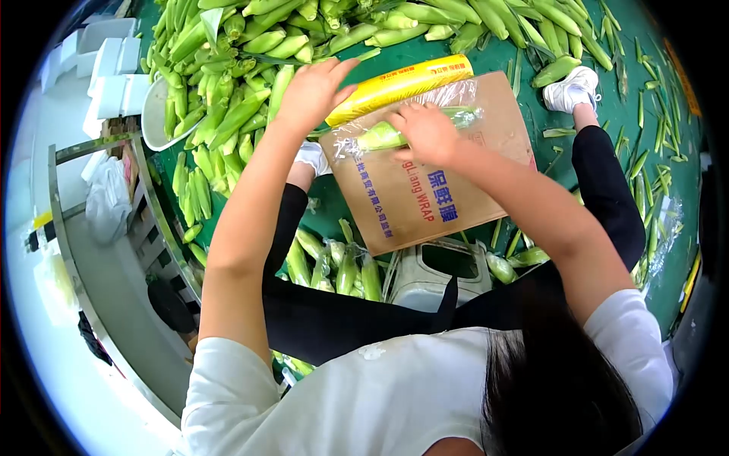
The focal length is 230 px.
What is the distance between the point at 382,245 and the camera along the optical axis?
0.533 m

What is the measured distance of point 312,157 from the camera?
0.603 metres

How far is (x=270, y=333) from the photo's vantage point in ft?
1.152

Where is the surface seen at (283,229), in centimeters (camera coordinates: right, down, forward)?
(-17.4, 1.2, 50.6)

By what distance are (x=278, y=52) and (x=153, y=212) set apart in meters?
0.950

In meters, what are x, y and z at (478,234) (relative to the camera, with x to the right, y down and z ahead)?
(0.357, 0.030, 0.647)

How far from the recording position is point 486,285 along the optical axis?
19.07 inches

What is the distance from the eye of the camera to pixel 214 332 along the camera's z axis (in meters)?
0.197

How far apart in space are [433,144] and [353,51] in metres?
0.472

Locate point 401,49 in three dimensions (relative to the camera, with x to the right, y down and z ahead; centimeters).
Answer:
(11.8, -51.2, 53.5)

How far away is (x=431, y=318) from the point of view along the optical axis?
35.5 centimetres

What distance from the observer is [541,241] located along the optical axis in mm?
226

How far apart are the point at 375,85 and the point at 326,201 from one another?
388 millimetres

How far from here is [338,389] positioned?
17.5cm

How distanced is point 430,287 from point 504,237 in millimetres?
369

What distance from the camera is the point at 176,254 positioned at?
0.869 m

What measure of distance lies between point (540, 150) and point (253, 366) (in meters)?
0.824

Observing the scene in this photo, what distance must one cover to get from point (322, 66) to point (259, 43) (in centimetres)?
32.4
